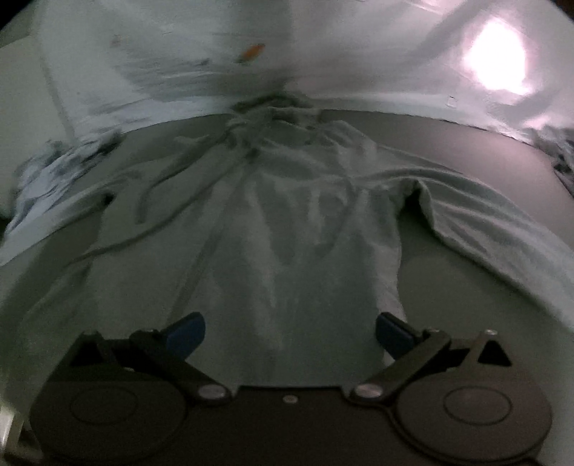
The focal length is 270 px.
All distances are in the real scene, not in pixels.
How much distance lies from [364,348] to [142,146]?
645 mm

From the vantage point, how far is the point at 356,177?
31.8 cm

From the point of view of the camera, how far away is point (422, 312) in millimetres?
190

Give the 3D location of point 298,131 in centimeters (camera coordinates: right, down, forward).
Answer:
(0.9, -18.6, 40.7)

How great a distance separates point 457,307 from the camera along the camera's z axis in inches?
7.33

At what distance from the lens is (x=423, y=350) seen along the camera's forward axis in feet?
0.24

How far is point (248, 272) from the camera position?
243mm

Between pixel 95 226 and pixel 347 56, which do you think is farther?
pixel 347 56

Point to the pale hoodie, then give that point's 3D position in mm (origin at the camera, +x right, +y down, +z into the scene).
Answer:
[294, 229], at (2, -17, 274)

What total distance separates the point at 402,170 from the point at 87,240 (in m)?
0.47

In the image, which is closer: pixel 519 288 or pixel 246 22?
pixel 519 288

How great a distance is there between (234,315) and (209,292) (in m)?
0.04

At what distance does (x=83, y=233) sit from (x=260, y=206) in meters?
0.31

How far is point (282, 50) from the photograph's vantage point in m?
0.44

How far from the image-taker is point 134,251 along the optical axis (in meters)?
0.28

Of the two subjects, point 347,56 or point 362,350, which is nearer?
point 362,350

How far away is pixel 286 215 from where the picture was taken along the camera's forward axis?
291 millimetres

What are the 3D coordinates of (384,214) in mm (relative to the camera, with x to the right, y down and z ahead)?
(95, -32, 266)
